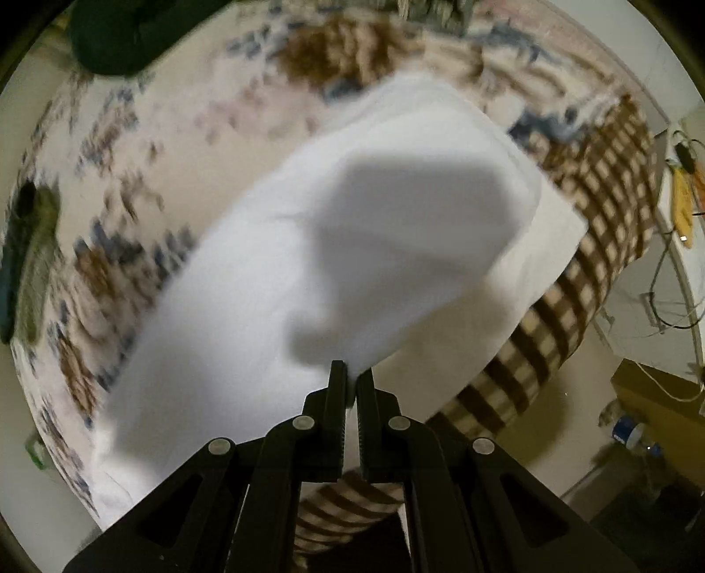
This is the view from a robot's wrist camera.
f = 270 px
<question>The spot at (x=291, y=259) or the spot at (x=142, y=336), farther from camera? Reply in plain English.</question>
<answer>I think the spot at (x=142, y=336).</answer>
<question>The spot at (x=128, y=314) or the spot at (x=246, y=433), farther from camera? Reply in plain English.</question>
<answer>I think the spot at (x=128, y=314).</answer>
<question>The spot at (x=531, y=195) or the spot at (x=283, y=84), farther from camera? Reply in plain English.</question>
<answer>I think the spot at (x=283, y=84).</answer>
<question>Compute the depth of the spot at (x=408, y=107) in camera coordinates. Reply in plain English.</question>
<answer>About 19.5cm.</answer>
